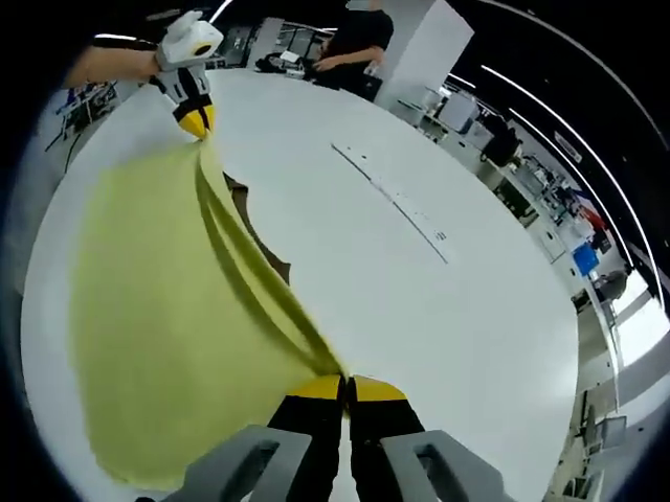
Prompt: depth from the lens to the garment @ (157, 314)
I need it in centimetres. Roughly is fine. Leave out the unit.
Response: 11

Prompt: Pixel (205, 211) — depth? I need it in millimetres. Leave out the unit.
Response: 171

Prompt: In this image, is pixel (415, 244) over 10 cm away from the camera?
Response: yes

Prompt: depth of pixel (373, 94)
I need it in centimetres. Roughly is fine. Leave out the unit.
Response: 194

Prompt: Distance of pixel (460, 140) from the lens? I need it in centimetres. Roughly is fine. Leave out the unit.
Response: 163

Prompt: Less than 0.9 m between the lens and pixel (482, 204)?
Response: yes

